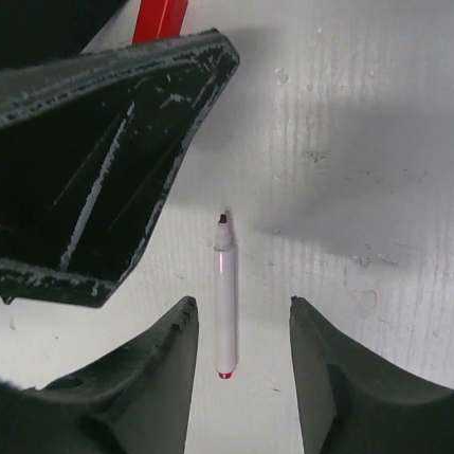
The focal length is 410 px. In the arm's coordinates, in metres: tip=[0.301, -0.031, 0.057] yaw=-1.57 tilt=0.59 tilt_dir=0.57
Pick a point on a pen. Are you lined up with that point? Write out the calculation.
Pen: pixel (223, 246)
Going straight down, the gripper lands at: (274, 264)
Error right in the picture ≈ -0.024 m
Error up in the picture ≈ 0.006 m
Picture right, in the arm's axes = (cos(yaw), sin(yaw)) = (cos(-1.57), sin(-1.57)) = (0.001, -1.000)
Picture up, in the arm's axes = (-sin(yaw), cos(yaw)) = (1.000, 0.001)
Move = error right · picture right + error up · picture up = -0.024 · (0.001, -1.000) + 0.006 · (1.000, 0.001) = (0.006, 0.024) m
New position = tip + move = (0.301, -0.031) + (0.006, 0.024) = (0.307, -0.007) m
Distance to move = √(0.006² + 0.024²) = 0.025 m
Lined up (within 0.02 m)? 0.025 ≥ 0.02, so no
